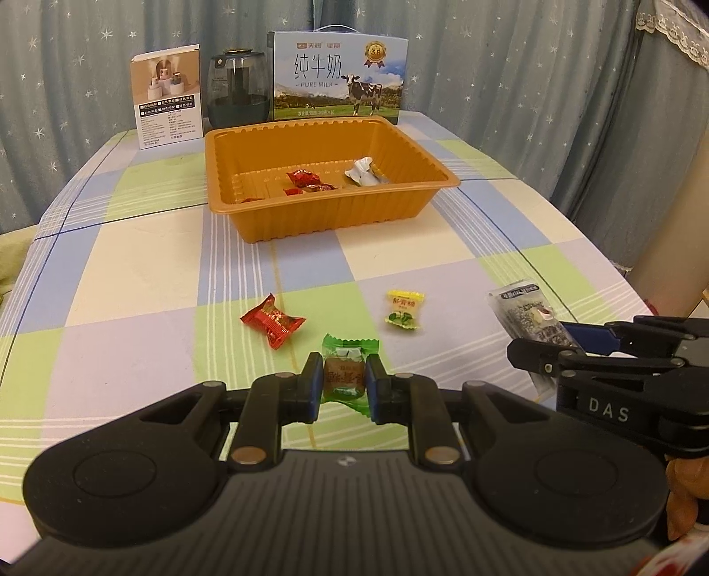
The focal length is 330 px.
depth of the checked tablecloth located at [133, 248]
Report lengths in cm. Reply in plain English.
It's 31.7 cm away.
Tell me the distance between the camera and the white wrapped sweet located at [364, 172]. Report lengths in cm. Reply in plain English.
Its depth is about 42.1 cm.
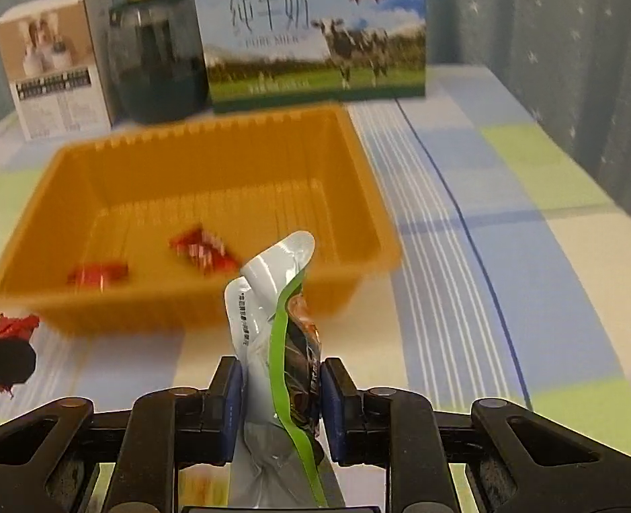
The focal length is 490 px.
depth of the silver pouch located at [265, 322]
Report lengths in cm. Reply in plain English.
It's 13.7 cm away.
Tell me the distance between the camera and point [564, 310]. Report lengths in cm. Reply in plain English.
Its depth is about 32.8 cm.
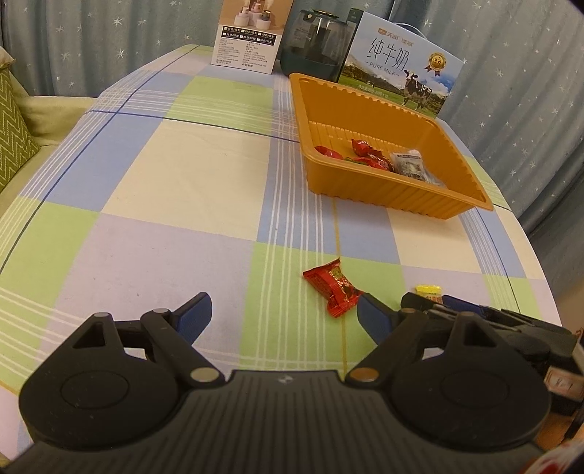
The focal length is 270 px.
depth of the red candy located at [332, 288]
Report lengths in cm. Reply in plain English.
It's 20.1 cm away.
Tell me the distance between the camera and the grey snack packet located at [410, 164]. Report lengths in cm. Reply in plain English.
Its depth is about 32.9 cm.
